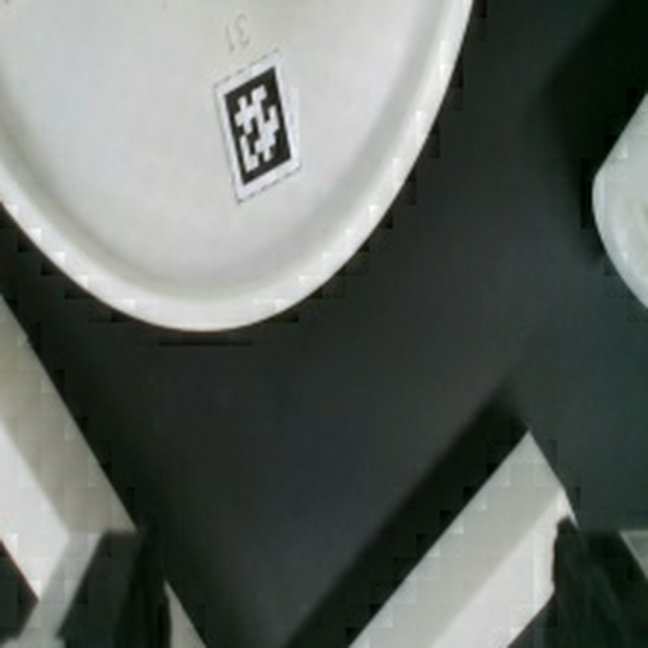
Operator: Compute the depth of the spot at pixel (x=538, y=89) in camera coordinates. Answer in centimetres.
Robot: around 17.9 centimetres
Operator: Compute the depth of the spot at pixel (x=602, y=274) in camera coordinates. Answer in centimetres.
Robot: around 19.1 centimetres
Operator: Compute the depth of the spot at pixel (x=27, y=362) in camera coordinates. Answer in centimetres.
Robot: around 18.0 centimetres
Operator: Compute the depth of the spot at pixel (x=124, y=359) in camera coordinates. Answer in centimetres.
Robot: around 19.0 centimetres
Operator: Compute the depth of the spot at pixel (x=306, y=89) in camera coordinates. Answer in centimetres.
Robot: around 17.0 centimetres
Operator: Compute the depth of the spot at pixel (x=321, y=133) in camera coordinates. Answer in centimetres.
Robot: around 17.3 centimetres
